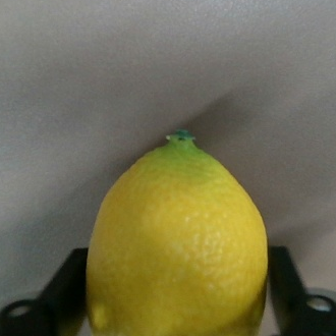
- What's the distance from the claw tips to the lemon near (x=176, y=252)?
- 5.4 centimetres
